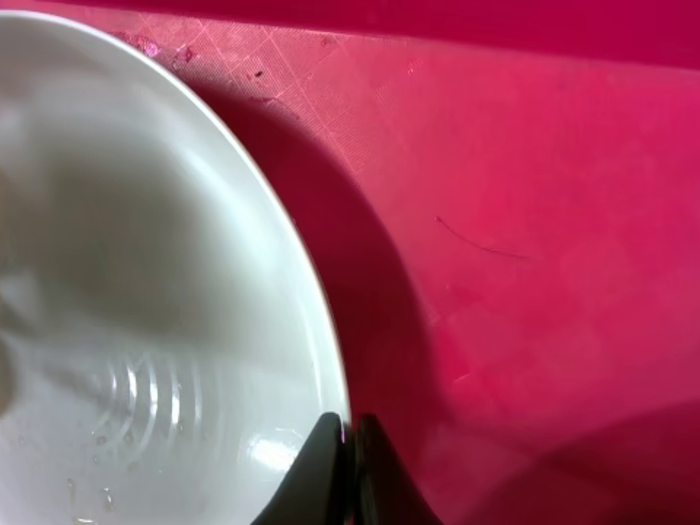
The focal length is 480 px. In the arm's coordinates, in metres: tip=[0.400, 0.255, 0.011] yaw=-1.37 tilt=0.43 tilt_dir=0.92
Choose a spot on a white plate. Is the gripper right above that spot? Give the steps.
White plate: pixel (164, 333)
Spot straight below the gripper: (370, 400)
Error right in the image: about -0.056 m
Error up in the image: about 0.012 m
Image right, in the arm's axes = (cos(yaw), sin(yaw)) = (cos(-1.37), sin(-1.37)) = (0.199, -0.980)
Image up, in the arm's axes = (-sin(yaw), cos(yaw)) = (0.980, 0.199)
Move = error right * image right + error up * image up = -0.056 * (0.199, -0.980) + 0.012 * (0.980, 0.199) = (0.001, 0.057) m
Target = tip + move = (0.400, 0.255) + (0.001, 0.057) = (0.401, 0.312) m
Distance to move = sqrt(0.001^2 + 0.057^2) = 0.057 m
Lined up (within 0.02 m)? 0.057 >= 0.02, so no
